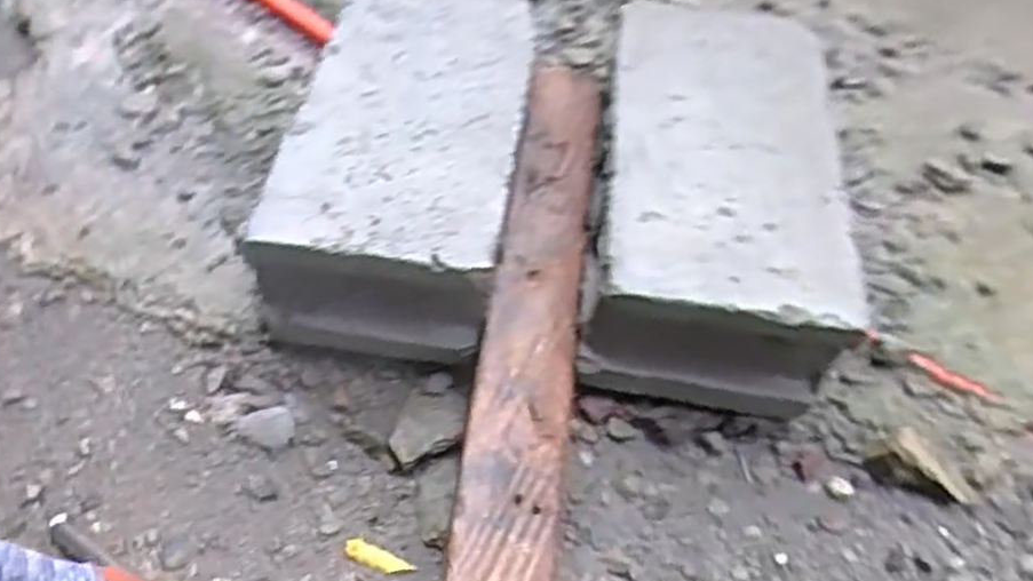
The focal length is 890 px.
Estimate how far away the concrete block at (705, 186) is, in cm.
81.3
